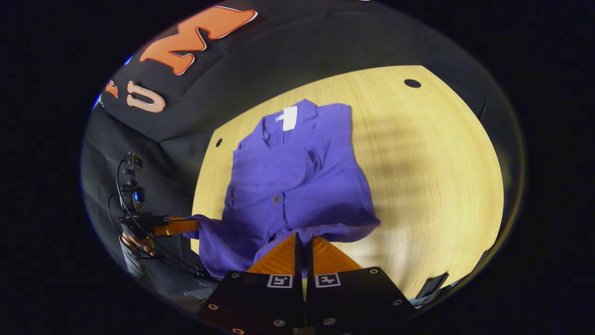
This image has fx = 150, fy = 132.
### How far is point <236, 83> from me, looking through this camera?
Looks like 41.3 centimeters.

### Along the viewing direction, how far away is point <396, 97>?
Estimated at 28.7 centimeters.

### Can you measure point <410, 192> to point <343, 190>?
Roughly 12.9 centimeters.

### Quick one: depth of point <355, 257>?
Close to 21.1 centimeters.

